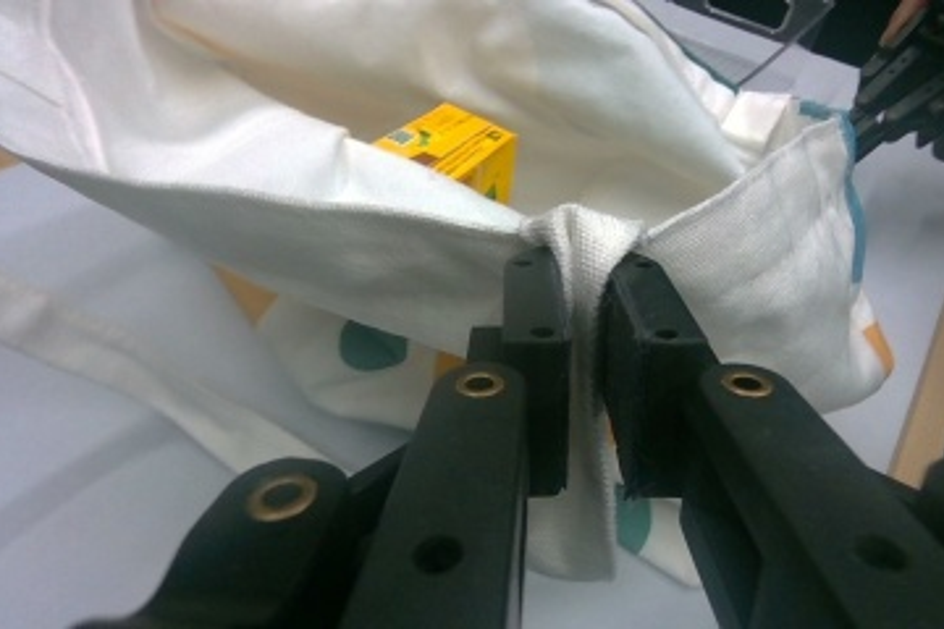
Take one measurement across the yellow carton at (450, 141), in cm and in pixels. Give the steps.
Physical size ~ 4.7 cm
Opposite edges: (411, 123), (513, 171)
Size in pixels = sqrt((513 - 411)**2 + (171 - 123)**2) = 113 px
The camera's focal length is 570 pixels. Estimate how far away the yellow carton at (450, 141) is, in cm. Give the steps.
Distance from the camera = focal length * physical size / size in pixels = 570 * 4.7 / 113 = 23.7 cm
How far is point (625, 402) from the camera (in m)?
0.093
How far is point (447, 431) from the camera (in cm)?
6.9
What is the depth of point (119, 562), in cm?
21.1
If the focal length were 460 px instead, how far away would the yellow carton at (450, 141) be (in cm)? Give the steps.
Distance from the camera = focal length * physical size / size in pixels = 460 * 4.7 / 113 = 19.1 cm
